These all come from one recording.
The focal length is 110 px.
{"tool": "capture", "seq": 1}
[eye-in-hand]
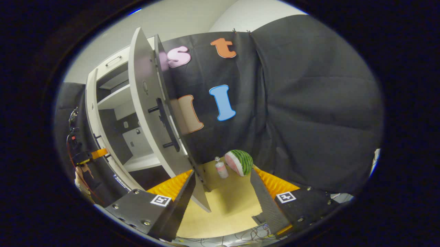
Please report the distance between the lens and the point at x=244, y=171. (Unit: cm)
61.7 centimetres

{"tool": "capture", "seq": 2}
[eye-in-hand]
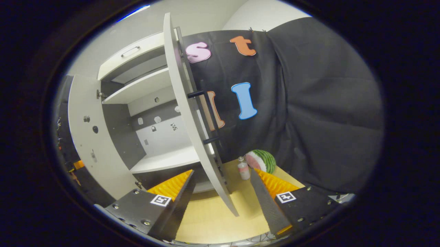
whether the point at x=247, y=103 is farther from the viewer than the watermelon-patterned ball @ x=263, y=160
yes

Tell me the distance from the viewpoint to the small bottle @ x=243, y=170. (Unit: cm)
59.9 centimetres

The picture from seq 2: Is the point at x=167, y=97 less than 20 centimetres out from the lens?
no

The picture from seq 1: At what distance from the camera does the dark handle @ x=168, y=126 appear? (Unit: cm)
21.9 centimetres

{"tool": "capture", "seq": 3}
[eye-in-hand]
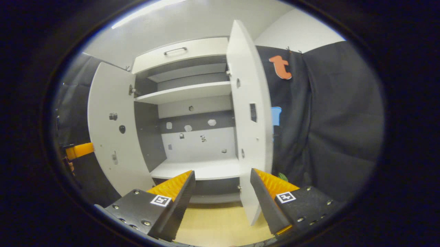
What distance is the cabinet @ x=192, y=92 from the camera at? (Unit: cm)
46.5 centimetres

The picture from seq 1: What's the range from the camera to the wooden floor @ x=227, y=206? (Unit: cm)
44.8 centimetres

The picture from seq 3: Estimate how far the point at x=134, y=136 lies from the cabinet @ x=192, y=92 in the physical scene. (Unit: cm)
36.6 centimetres

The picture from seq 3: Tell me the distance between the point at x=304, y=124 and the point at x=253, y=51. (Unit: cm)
92.6 centimetres

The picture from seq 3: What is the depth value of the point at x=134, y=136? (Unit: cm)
39.6 centimetres

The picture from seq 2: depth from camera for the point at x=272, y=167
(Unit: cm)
56.5 centimetres

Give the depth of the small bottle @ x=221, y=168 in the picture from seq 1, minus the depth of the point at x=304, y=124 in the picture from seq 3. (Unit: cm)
-11.8 centimetres

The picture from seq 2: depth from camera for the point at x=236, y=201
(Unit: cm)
46.2 centimetres

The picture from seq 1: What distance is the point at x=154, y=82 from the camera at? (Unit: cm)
30.1 centimetres

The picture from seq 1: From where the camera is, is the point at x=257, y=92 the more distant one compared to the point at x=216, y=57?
yes

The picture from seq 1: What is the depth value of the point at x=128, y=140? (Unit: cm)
57.2 centimetres

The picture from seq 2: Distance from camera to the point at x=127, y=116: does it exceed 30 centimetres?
yes

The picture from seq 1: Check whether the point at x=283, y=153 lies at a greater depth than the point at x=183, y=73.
yes

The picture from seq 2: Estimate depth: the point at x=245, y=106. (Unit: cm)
76.3 centimetres

